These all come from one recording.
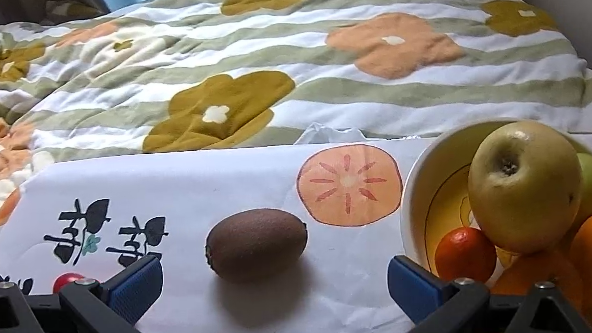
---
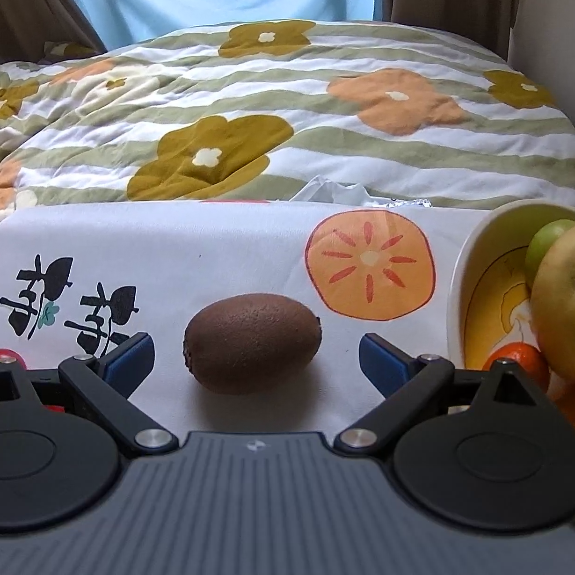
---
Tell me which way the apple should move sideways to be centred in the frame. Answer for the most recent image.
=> Left
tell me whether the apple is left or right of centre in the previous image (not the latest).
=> Right
